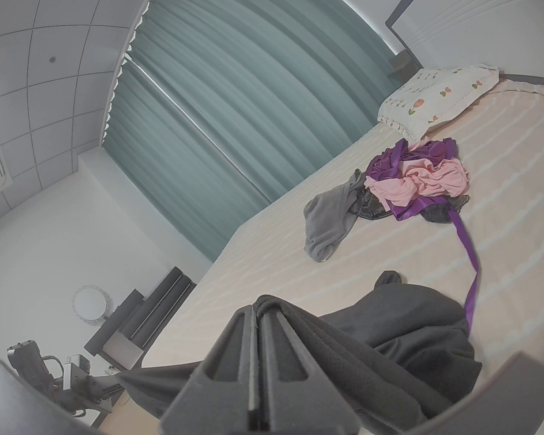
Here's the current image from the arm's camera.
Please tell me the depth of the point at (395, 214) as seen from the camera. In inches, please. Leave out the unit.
17
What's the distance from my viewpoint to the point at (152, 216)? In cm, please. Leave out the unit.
256
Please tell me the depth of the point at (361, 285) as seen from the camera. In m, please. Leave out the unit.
0.37
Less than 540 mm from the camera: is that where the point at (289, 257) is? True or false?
false
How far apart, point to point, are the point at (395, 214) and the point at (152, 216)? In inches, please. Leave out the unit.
119
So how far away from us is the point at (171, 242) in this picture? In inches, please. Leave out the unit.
104
